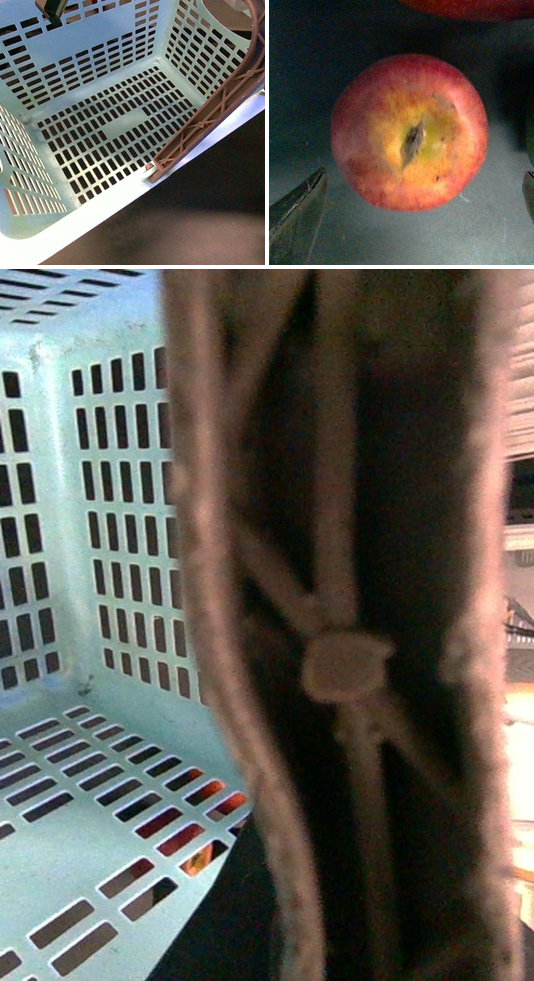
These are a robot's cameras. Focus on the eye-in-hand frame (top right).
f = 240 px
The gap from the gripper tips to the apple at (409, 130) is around 2.9cm.
